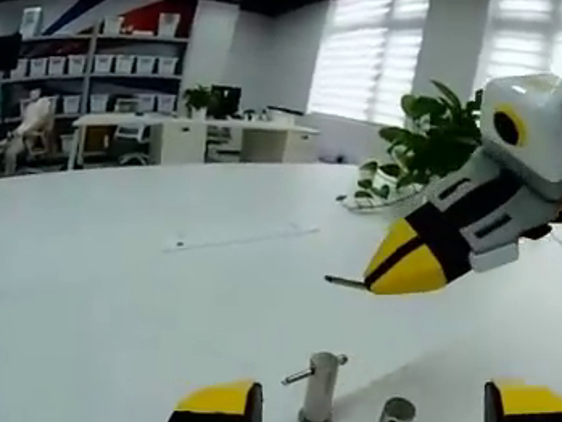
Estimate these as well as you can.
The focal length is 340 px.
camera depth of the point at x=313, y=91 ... 436 cm
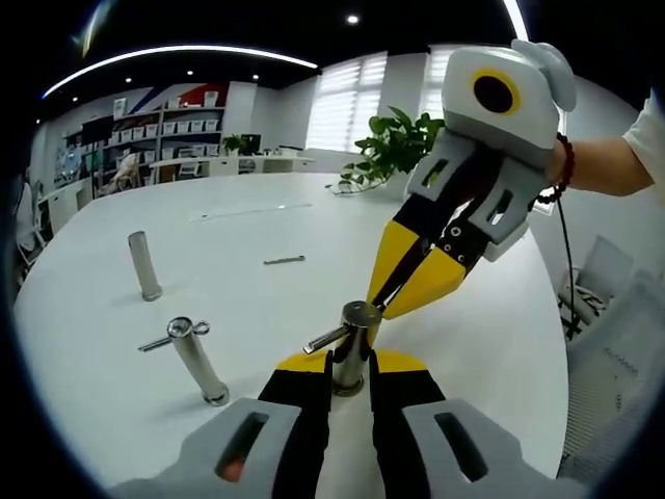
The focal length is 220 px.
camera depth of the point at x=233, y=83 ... 338 cm
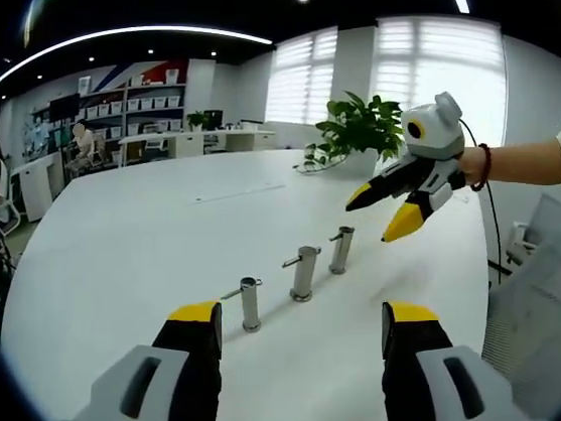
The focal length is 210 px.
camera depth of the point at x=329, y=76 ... 278 cm
